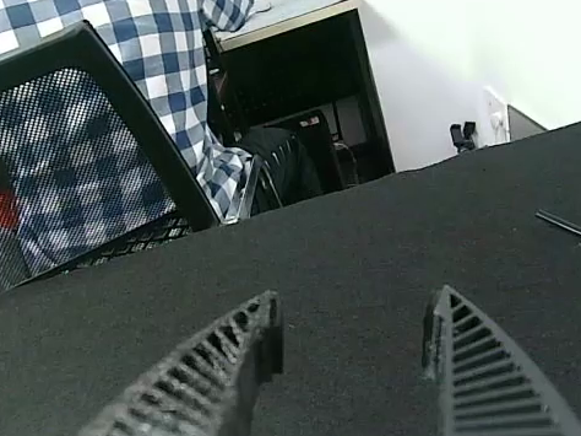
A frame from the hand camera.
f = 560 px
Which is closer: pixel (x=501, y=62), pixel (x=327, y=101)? Pixel (x=501, y=62).
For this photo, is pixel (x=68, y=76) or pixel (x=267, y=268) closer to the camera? Pixel (x=267, y=268).
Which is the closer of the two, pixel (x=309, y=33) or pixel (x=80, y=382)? Pixel (x=80, y=382).
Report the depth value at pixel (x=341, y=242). Approx. 37.0 cm.
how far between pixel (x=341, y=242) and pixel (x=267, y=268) Approx. 5.2 cm.
